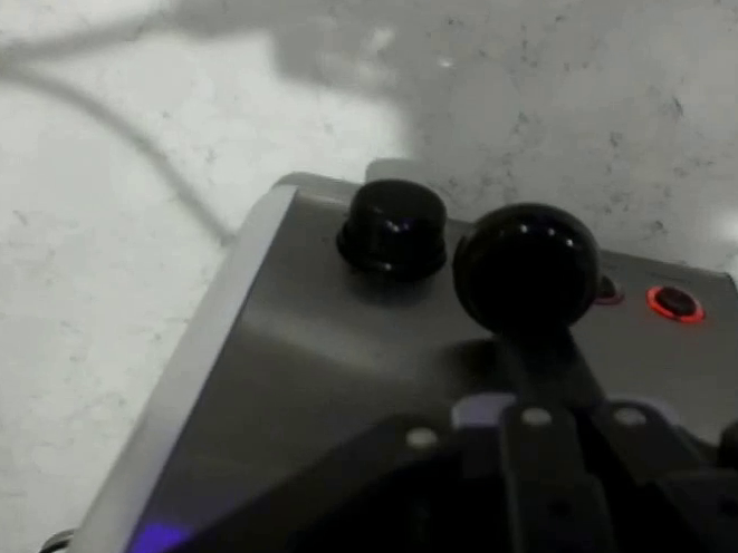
Looking at the point at column 655, row 192 and the press handle at pixel column 526, row 269, the one further back is the point at column 655, row 192.
The nearer to the camera, of the point at column 147, row 348 and the dial at pixel column 392, row 230, is the dial at pixel column 392, row 230.
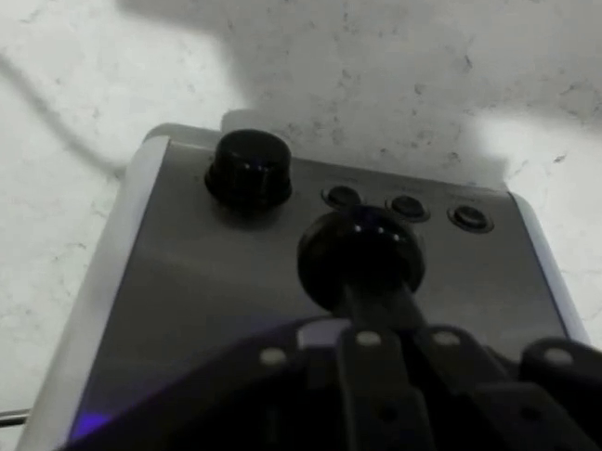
Looking at the black dial at pixel column 250, row 170 and the black round press handle at pixel column 361, row 256, the one further back is the black dial.
The nearer to the camera, of the point at column 587, row 175 and the point at column 503, row 214, is the point at column 503, row 214.
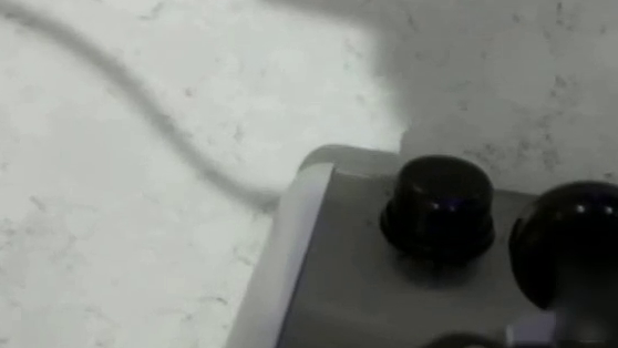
Looking at the round black press handle at pixel column 587, row 225 and the black dial at pixel column 442, row 211, the one further back is the black dial.
The nearer to the camera, of the point at column 442, row 78 and the point at column 459, row 266, is the point at column 459, row 266.
